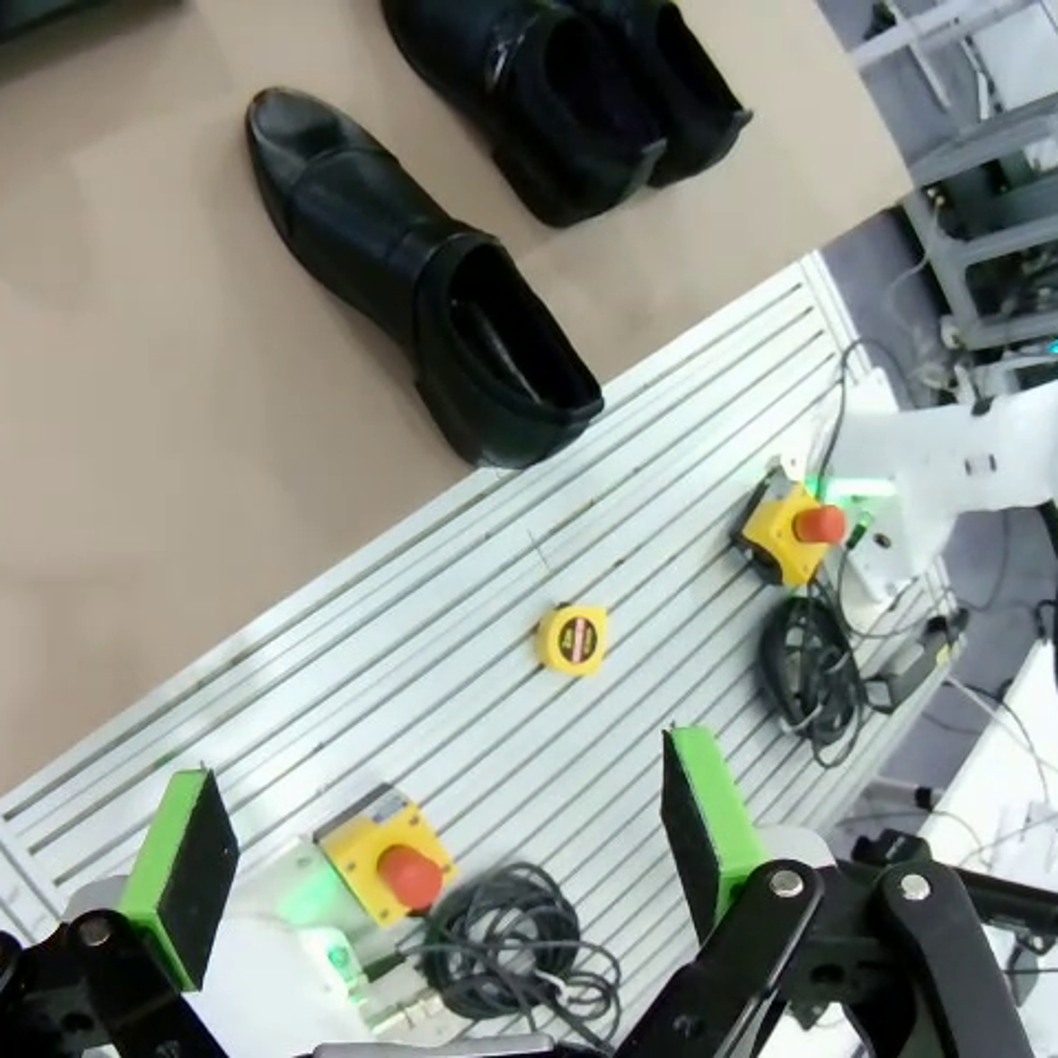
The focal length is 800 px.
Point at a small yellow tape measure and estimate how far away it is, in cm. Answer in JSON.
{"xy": [574, 629], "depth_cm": 66.0}
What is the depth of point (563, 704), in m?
0.678
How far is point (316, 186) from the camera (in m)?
0.413
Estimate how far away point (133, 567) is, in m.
0.410
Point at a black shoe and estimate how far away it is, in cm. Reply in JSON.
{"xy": [510, 395], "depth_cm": 41.0}
